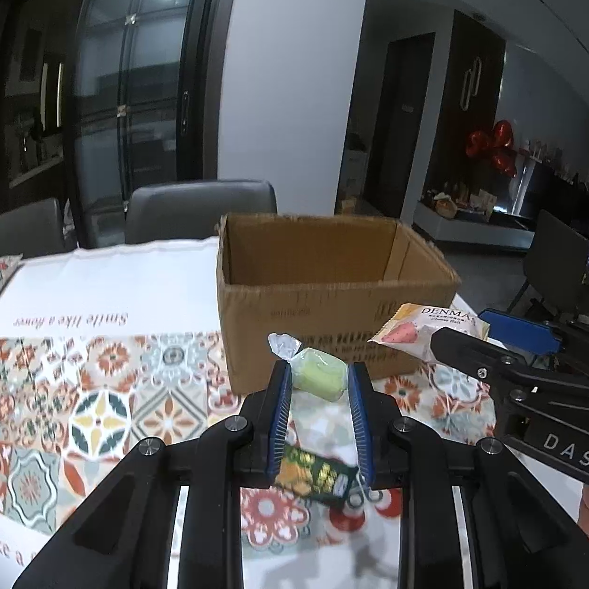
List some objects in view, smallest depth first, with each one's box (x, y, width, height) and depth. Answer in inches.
1. dark green snack packet: [275, 445, 82, 62], 8.8 in
2. brown cardboard box: [217, 214, 243, 181], 16.2 in
3. dark gray chair: [125, 180, 152, 64], 23.8 in
4. brown cardboard box: [339, 197, 18, 18], 58.4 in
5. red balloon: [491, 151, 22, 22], 76.9 in
6. red balloon: [493, 120, 21, 29], 78.1 in
7. red balloon: [465, 130, 25, 28], 78.4 in

